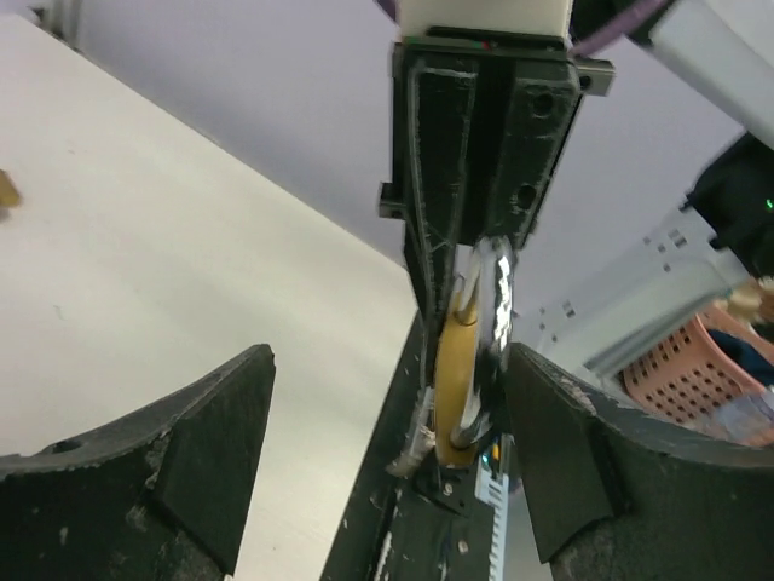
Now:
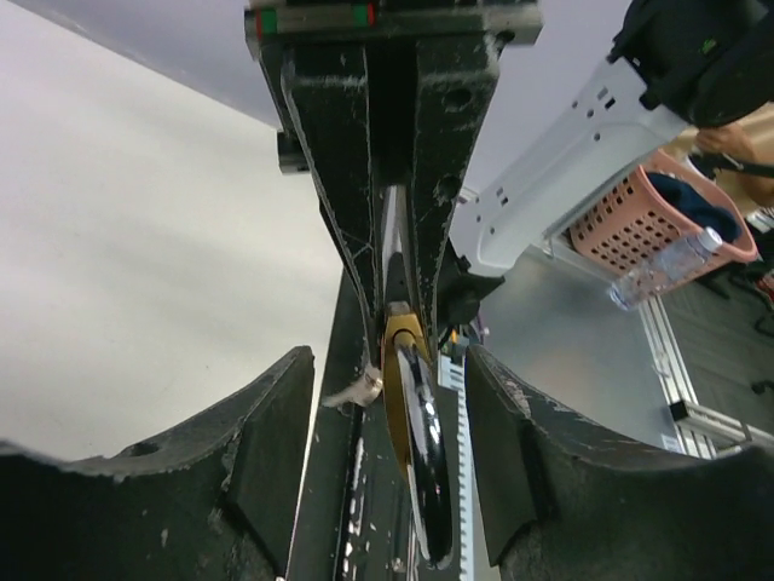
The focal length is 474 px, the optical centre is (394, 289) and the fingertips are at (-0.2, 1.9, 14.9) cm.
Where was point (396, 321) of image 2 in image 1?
[457, 332]
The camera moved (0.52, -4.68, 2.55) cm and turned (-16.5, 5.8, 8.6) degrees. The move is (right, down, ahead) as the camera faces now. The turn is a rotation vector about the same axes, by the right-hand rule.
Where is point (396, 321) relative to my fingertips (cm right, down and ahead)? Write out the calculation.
Same point in image 1: (457, 332)
Lens distortion: small
Corrected for the turn = (457, 332) rotated by (16.5, -5.8, -8.6) degrees = (405, 188)
Disparity in y = 188 - 321 = -133 px
Pixels from centre = 188 - 289 = -101 px
Depth = (focal length · move down - pixels from centre · move ahead) / disparity = (474 · (-4.68) - (-101) · 2.55) / (-133) = (-2218.32 - (-257.55)) / (-133) = -1960.77 / (-133) = 14.7 cm
Right of the camera = (x - centre x) · depth / focal length = (396 - 394) · 14.7 / 474 = 0.1 cm
Down from the camera = (y - centre y) · depth / focal length = (321 - 289) · 14.7 / 474 = 1.0 cm
Offset = (right, down, depth) - fingertips = (0.1, 1.0, 14.7) - (-0.2, 1.9, 14.9) = (0.3, -0.9, -0.2) cm
If I closed now, would that point be between the fingertips? maybe
